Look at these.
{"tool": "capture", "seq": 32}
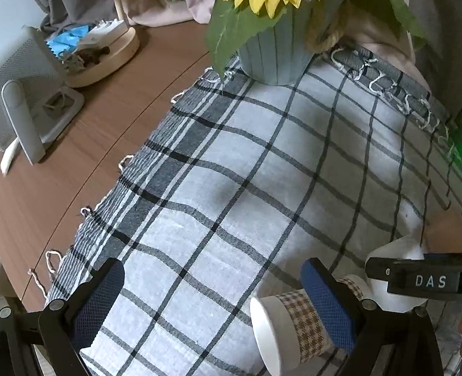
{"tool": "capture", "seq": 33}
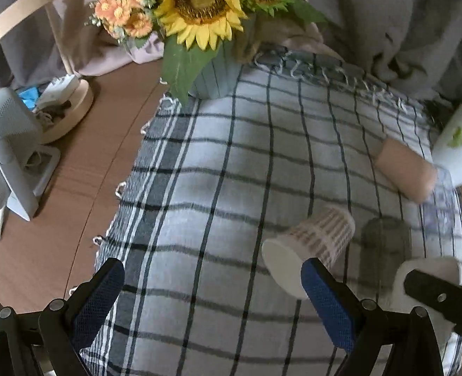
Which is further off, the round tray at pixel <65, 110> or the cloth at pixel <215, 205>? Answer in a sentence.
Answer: The more distant is the round tray.
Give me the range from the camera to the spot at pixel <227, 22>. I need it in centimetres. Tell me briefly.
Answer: 16.2 cm from the camera.
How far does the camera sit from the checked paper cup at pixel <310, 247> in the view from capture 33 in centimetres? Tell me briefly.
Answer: Estimated at 17.9 cm.
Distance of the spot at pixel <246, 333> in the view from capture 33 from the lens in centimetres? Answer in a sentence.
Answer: The camera is 19.7 cm from the spot at pixel <246, 333> in the view from capture 33.
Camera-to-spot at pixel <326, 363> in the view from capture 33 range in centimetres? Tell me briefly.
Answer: Roughly 17.6 cm from the viewpoint.
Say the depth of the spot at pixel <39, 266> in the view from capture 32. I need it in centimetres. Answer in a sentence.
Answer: The camera is 18.9 cm from the spot at pixel <39, 266> in the view from capture 32.
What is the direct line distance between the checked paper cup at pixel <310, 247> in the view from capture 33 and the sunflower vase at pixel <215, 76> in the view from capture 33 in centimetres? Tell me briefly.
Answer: Best guess: 27.4 cm.
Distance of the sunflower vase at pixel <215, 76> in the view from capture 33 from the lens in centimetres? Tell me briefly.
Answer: Somewhere near 30.2 cm.
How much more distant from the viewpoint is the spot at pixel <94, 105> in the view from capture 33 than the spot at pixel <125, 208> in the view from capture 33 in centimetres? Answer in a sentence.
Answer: The spot at pixel <94, 105> in the view from capture 33 sits 10.7 cm further back.
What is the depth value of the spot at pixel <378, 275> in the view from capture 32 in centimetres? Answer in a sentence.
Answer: It's 13.3 cm away.
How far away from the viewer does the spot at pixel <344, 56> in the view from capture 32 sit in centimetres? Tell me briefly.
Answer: Roughly 27.1 cm.
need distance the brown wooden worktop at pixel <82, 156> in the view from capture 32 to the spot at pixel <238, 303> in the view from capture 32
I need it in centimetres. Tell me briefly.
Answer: 27.1 cm or so.
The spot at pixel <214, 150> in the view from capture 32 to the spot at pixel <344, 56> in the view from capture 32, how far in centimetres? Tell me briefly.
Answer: Roughly 27.6 cm in a straight line.
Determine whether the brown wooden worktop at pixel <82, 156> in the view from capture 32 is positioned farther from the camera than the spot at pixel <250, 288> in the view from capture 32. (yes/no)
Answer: Yes
